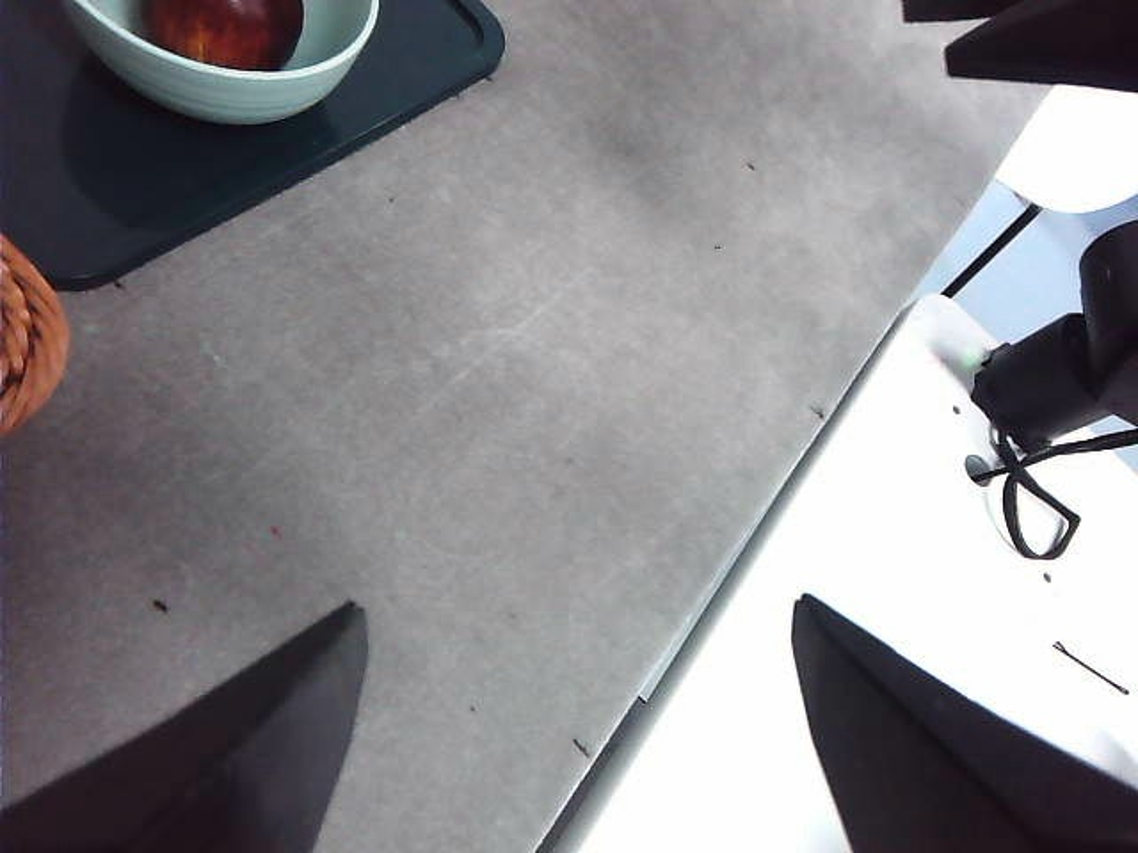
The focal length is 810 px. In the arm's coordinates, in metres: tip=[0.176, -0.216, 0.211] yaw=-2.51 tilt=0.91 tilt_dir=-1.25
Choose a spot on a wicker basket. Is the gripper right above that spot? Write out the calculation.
Wicker basket: at (32, 324)
Spot straight below the gripper: (381, 760)
Offset right in the image: about -0.119 m
Offset up in the image: about 0.101 m
Image right, in the arm's axes = (cos(yaw), sin(yaw)) = (cos(-2.51), sin(-2.51)) = (-0.807, -0.590)
Image up, in the arm's axes = (-sin(yaw), cos(yaw)) = (0.590, -0.807)
Move = offset right * image right + offset up * image up = -0.119 * (-0.807, -0.590) + 0.101 * (0.590, -0.807) = (0.156, -0.011) m
Target = tip + move = (0.176, -0.216) + (0.156, -0.011) = (0.332, -0.227) m
Distance to move = sqrt(0.156^2 + (-0.011)^2) = 0.156 m
Lined up (within 0.02 m)? 0.156 >= 0.02, so no
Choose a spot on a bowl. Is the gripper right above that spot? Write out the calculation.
Bowl: at (232, 96)
Spot straight below the gripper: (381, 760)
Offset right in the image: about -0.089 m
Offset up in the image: about 0.220 m
Image right, in the arm's axes = (cos(yaw), sin(yaw)) = (cos(-2.51), sin(-2.51)) = (-0.807, -0.590)
Image up, in the arm's axes = (-sin(yaw), cos(yaw)) = (0.590, -0.807)
Move = offset right * image right + offset up * image up = -0.089 * (-0.807, -0.590) + 0.220 * (0.590, -0.807) = (0.202, -0.125) m
Target = tip + move = (0.176, -0.216) + (0.202, -0.125) = (0.378, -0.341) m
Distance to move = sqrt(0.202^2 + (-0.125)^2) = 0.238 m
Lined up (within 0.02 m)? 0.238 >= 0.02, so no
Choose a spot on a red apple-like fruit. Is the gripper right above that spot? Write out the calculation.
Red apple-like fruit: at (235, 34)
Spot straight below the gripper: (381, 760)
Offset right in the image: about -0.094 m
Offset up in the image: about 0.248 m
Image right, in the arm's axes = (cos(yaw), sin(yaw)) = (cos(-2.51), sin(-2.51)) = (-0.807, -0.590)
Image up, in the arm's axes = (-sin(yaw), cos(yaw)) = (0.590, -0.807)
Move = offset right * image right + offset up * image up = -0.094 * (-0.807, -0.590) + 0.248 * (0.590, -0.807) = (0.222, -0.145) m
Target = tip + move = (0.176, -0.216) + (0.222, -0.145) = (0.398, -0.361) m
Distance to move = sqrt(0.222^2 + (-0.145)^2) = 0.265 m
Lined up (within 0.02 m)? 0.265 >= 0.02, so no
